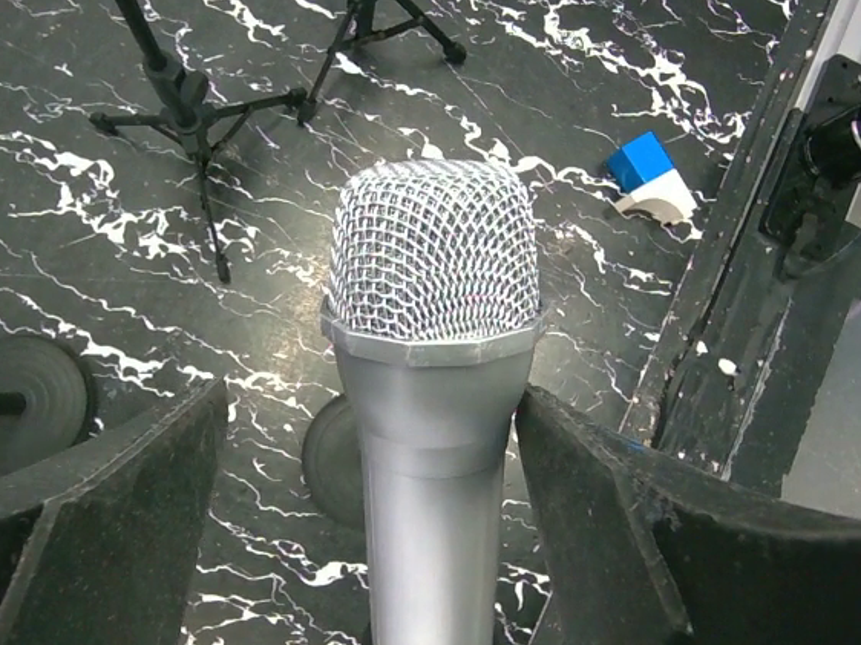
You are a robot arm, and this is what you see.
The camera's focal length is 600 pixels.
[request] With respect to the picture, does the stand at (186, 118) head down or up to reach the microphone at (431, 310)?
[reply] Down
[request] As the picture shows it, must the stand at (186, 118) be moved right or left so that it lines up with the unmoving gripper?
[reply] Right
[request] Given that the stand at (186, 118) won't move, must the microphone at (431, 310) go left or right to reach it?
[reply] Left
